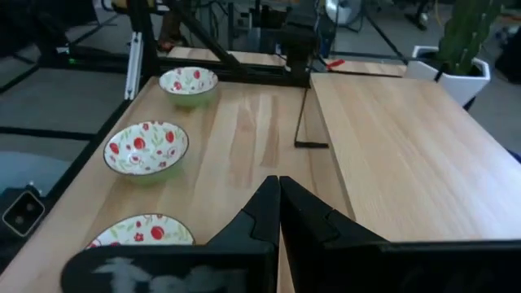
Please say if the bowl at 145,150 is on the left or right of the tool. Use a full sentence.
To reach the bowl at 145,150, the hand has to go left.
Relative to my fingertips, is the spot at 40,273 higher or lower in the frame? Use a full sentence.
In the frame, the spot at 40,273 appears lower than the fingertips.
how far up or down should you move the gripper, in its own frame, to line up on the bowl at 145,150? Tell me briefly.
It's 10.6 cm down.
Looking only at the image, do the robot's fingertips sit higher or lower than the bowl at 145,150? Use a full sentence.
In the image, the robot's fingertips appear lower than the bowl at 145,150.
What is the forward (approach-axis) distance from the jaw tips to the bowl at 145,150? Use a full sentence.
Along the tool axis, the bowl at 145,150 sits beyond the tool tip by 31.2 cm.
